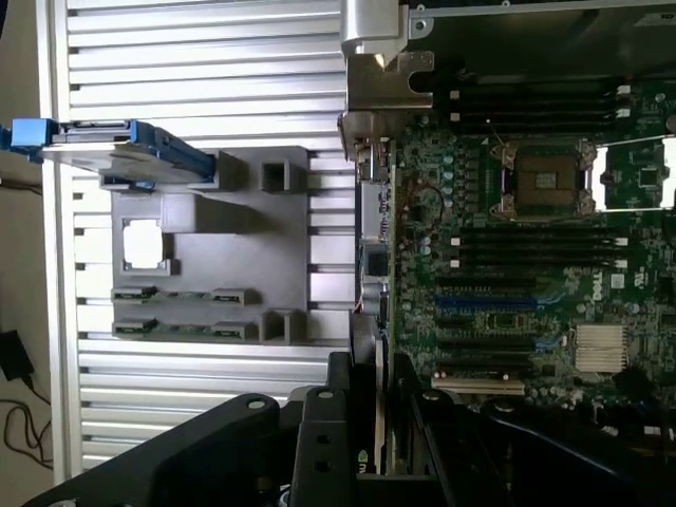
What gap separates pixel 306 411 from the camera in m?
0.10

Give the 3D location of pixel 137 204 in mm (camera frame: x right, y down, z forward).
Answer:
(-217, -59, 449)

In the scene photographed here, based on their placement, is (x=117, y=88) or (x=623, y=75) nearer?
(x=623, y=75)

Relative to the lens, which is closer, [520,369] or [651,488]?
[651,488]

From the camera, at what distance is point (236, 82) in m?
0.44

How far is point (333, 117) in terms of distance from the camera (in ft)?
1.41

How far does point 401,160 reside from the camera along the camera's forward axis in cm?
39.8

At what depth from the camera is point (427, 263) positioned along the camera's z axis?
40.5 cm

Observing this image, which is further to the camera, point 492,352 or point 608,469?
point 492,352

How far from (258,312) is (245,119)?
205mm

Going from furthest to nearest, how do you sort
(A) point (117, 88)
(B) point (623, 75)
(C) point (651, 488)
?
(A) point (117, 88)
(B) point (623, 75)
(C) point (651, 488)

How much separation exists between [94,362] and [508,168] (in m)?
0.49

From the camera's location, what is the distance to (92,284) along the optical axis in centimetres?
46.9

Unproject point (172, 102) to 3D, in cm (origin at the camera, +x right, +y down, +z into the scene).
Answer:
(-18.0, -17.0, 45.2)

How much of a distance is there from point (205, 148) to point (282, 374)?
25.8cm

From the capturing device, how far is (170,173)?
383 millimetres

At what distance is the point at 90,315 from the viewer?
0.47 m

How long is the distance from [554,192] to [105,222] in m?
0.47

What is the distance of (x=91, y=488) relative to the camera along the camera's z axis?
0.07 m

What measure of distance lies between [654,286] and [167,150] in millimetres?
443

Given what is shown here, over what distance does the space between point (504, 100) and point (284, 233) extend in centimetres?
24.9

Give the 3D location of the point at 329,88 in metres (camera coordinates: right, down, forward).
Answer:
(-0.009, -0.176, 0.430)

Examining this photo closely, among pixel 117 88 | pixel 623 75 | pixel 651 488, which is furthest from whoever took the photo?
pixel 117 88
